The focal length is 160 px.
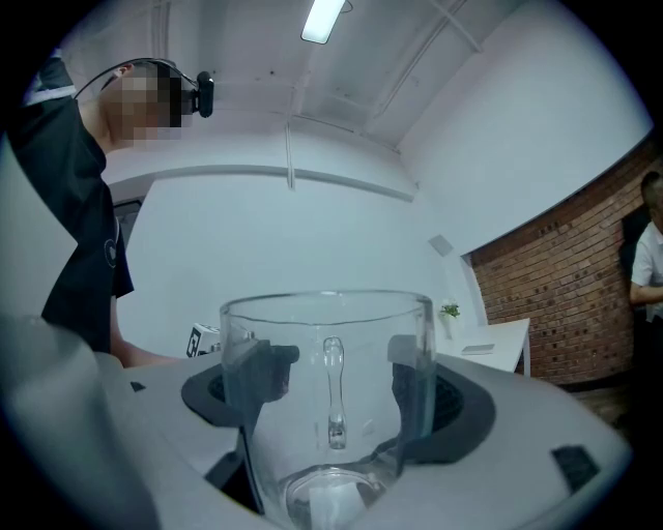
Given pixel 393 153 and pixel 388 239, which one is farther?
pixel 393 153

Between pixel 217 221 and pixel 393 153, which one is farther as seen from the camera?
pixel 393 153

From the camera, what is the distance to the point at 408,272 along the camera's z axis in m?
1.08

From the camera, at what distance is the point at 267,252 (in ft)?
2.50

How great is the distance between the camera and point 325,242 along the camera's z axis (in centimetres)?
90.7

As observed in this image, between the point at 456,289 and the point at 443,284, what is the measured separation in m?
0.15

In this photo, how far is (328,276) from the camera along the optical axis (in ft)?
2.75

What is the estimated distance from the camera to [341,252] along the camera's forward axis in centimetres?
92.5

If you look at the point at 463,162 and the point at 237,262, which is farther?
the point at 463,162

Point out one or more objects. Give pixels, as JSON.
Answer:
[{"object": "clear glass cup", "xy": [329, 414]}]

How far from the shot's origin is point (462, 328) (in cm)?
107.8

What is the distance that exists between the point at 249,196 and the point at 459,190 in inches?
67.62

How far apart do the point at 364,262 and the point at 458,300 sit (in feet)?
3.28

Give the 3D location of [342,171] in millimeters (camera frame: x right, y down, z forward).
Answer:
(84, -761, 1144)

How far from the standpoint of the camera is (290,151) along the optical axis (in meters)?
1.03

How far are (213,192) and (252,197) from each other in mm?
245

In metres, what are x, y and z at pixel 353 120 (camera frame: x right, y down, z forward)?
(0.271, -1.801, 1.513)

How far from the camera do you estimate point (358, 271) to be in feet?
3.02
